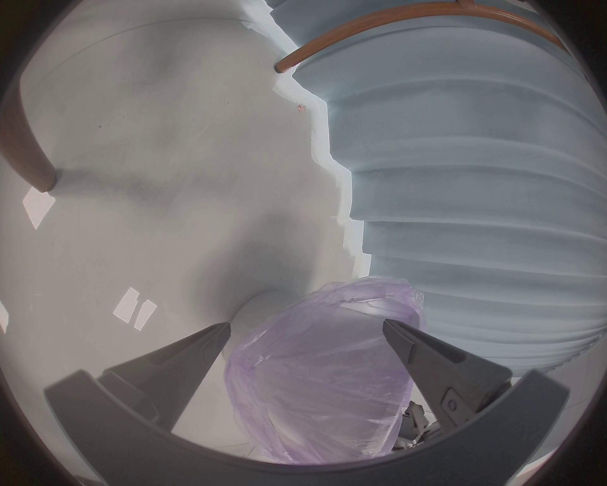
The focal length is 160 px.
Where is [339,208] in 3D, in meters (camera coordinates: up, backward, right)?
(0.107, -0.486, 0.108)

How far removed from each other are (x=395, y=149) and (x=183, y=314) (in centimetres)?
48.0

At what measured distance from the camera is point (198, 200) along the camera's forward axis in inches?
7.18

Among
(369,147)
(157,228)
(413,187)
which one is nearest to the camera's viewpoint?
(157,228)

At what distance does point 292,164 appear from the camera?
311mm

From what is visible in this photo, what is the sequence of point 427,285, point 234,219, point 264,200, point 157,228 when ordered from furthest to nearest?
point 427,285 > point 264,200 > point 234,219 > point 157,228

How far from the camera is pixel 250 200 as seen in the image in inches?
9.69

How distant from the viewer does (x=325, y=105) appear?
339 millimetres

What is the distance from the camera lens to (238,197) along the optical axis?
0.749 ft

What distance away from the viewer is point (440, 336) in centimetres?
80.5

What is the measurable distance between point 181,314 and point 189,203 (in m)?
0.141

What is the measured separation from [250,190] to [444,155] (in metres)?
0.416

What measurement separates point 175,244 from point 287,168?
0.236 metres

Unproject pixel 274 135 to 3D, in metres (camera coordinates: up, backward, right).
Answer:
(0.199, -0.264, -0.054)

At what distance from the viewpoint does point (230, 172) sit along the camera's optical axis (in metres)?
0.212

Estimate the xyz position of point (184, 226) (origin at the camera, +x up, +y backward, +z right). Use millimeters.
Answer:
(22, -172, -146)

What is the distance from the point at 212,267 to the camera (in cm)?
20.9

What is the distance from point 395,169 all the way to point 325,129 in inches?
8.67

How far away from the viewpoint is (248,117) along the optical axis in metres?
0.216

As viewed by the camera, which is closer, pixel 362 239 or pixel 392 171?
pixel 392 171

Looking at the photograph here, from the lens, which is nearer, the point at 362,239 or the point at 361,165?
the point at 361,165

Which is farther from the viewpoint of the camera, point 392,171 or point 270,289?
point 392,171

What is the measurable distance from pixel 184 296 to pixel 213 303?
4.6 centimetres
